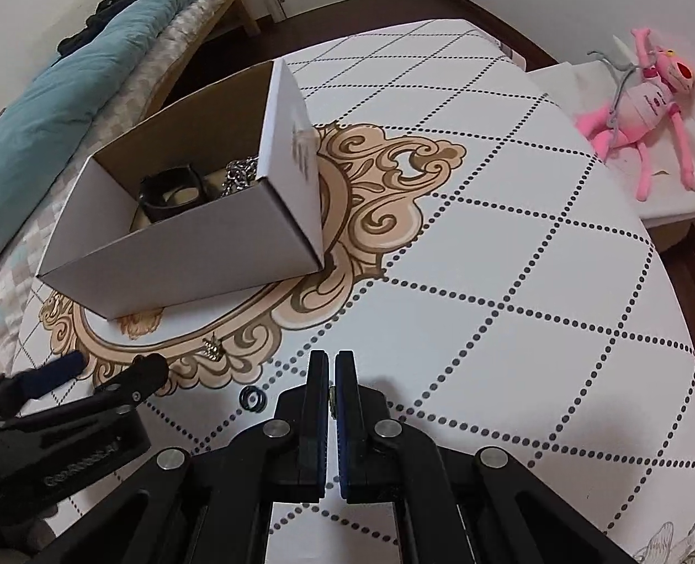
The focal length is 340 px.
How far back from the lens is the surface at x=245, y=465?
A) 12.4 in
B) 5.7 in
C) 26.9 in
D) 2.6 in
D
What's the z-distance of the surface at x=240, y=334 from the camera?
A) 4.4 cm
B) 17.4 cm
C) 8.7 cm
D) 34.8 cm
B
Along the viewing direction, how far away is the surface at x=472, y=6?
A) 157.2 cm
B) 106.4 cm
B
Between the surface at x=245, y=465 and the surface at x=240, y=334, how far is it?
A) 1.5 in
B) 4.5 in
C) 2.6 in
B
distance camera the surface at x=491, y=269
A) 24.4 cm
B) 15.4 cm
B
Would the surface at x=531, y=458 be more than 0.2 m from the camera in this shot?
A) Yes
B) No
B
